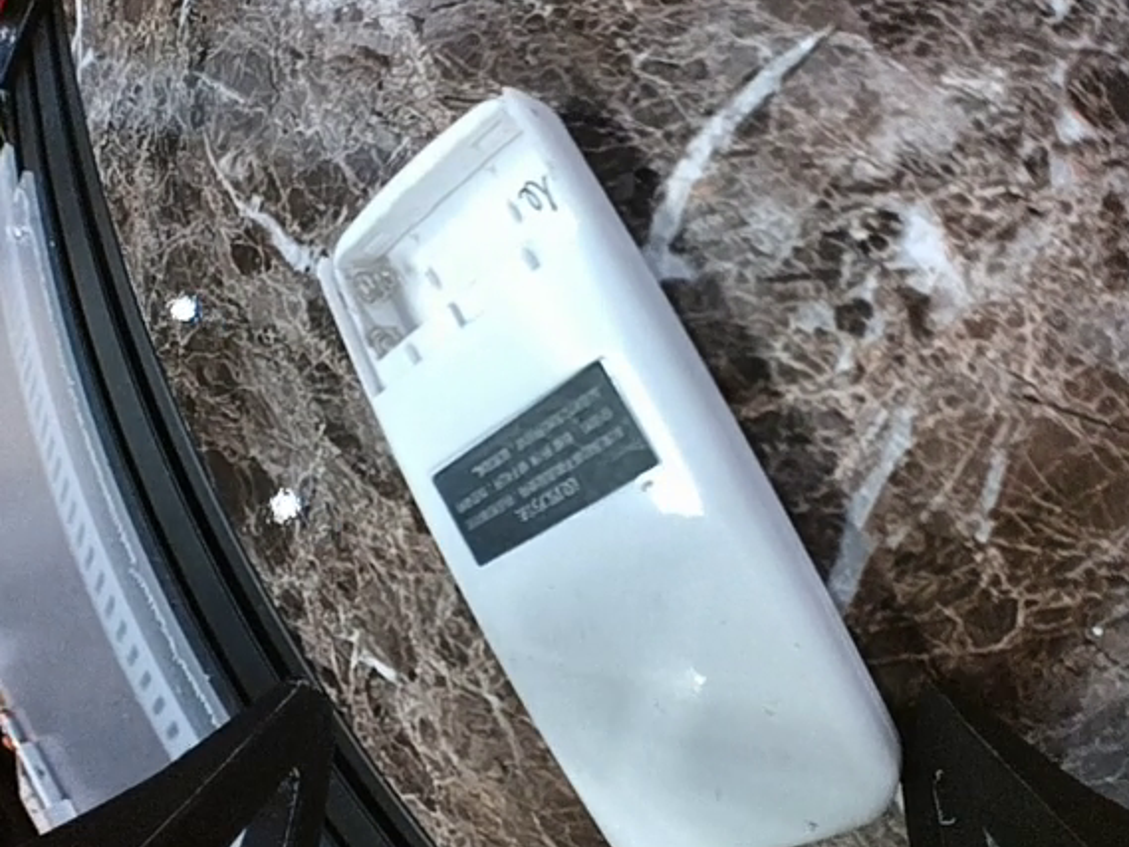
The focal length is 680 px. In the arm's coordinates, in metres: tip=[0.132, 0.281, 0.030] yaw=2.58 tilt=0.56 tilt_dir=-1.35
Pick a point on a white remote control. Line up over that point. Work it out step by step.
White remote control: pixel (627, 560)
Spot straight below the gripper: (622, 723)
Gap right in the picture ≈ 0.000 m
Gap up in the picture ≈ 0.027 m
Picture right, in the arm's axes = (cos(yaw), sin(yaw)) = (cos(2.58), sin(2.58)) = (-0.846, 0.533)
Picture up, in the arm's axes = (-sin(yaw), cos(yaw)) = (-0.533, -0.846)
Move = gap right × picture right + gap up × picture up = 0.000 × (-0.846, 0.533) + 0.027 × (-0.533, -0.846) = (-0.014, -0.023) m
Goal = tip + move = (0.132, 0.281) + (-0.014, -0.023) = (0.118, 0.258) m
Length of the move = √((-0.014)² + (-0.023)²) = 0.027 m
Lined up before moving (within 0.02 m)? 0.027 ≥ 0.02, so no
